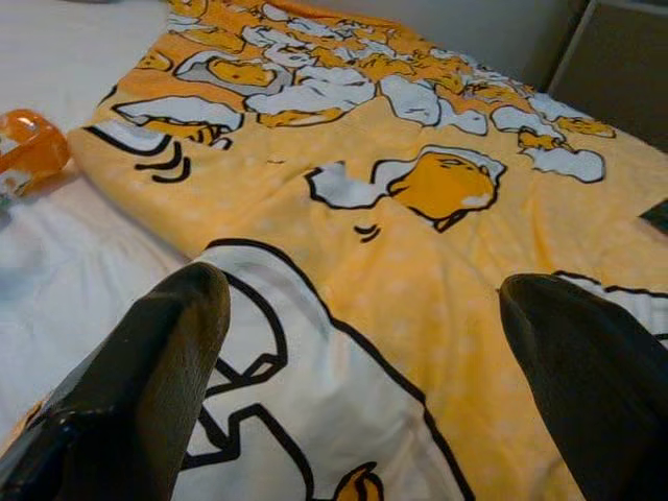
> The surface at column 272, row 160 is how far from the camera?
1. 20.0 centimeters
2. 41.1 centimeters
2
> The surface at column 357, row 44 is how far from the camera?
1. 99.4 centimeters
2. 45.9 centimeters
1
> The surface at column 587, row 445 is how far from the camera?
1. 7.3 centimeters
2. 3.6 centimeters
1
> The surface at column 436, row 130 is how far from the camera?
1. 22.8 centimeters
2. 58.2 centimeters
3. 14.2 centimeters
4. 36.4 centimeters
2
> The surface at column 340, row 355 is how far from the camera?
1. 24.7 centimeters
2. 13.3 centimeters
1
